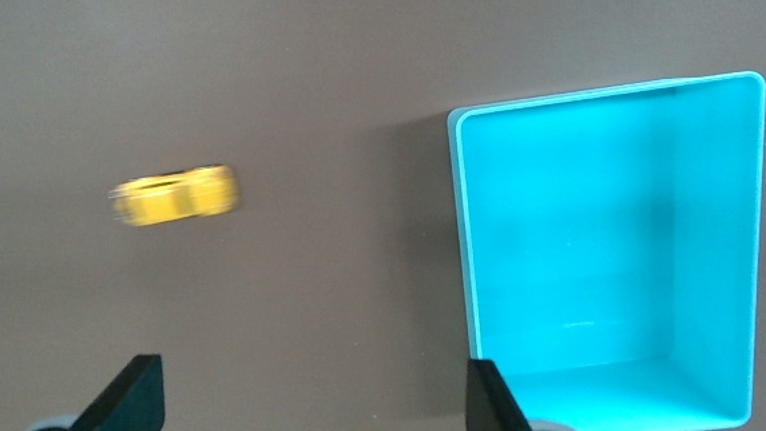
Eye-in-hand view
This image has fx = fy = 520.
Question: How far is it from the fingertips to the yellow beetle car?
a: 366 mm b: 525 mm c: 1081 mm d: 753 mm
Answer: a

